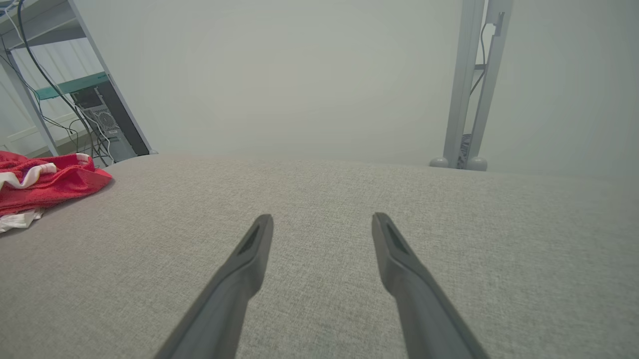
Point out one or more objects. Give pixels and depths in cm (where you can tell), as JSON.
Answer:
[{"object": "shelf", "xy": [64, 85]}, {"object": "grey cloth desk", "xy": [319, 190], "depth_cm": 26.6}, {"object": "metal post", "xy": [469, 85], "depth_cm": 45.9}]

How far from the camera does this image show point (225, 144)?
0.75 metres

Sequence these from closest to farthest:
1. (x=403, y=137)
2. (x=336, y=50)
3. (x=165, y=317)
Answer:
(x=165, y=317) → (x=336, y=50) → (x=403, y=137)

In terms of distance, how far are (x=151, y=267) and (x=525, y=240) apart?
0.949 feet

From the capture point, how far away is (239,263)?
0.259 ft

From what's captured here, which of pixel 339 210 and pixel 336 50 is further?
pixel 336 50

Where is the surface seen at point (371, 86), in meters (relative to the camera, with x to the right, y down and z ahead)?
(0.108, -0.236, 0.515)

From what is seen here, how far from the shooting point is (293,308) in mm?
150

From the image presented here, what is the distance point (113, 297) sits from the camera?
18.1 centimetres

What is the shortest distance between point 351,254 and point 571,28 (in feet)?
1.67

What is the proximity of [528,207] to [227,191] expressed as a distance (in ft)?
0.98

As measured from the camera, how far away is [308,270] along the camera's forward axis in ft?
0.57

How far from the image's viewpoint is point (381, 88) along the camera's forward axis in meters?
0.51

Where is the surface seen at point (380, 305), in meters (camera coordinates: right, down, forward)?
(0.035, 0.063, 0.144)

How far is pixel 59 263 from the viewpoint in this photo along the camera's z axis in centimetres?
22.7

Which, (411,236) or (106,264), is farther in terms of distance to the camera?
(106,264)

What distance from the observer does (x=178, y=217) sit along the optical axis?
0.852ft

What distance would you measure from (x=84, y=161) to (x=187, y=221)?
30.7 centimetres
